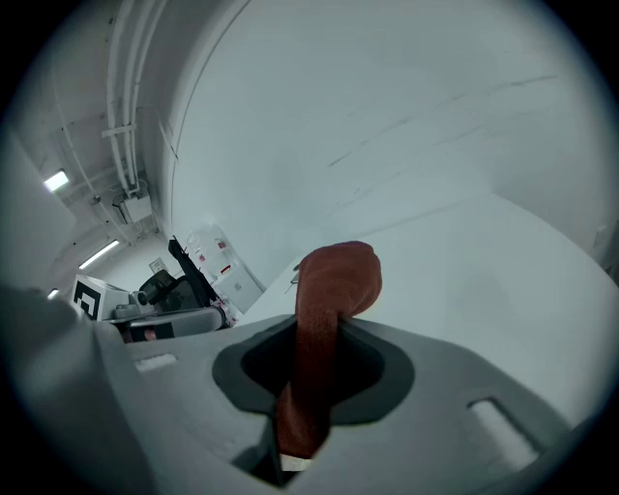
Can you see whether the folded strip at x=332, y=282 or point x=418, y=206 is farther from the camera? point x=418, y=206
Depth difference? point x=186, y=228 vs. point x=240, y=250. [centimeters] approx. 58.9 centimeters
So how far away from us is point x=283, y=136 in this picture in centimeters? approx. 55.5 centimeters
How far away does point x=394, y=146 sit from the point where this was shot in centimeters? approx. 39.4 centimeters
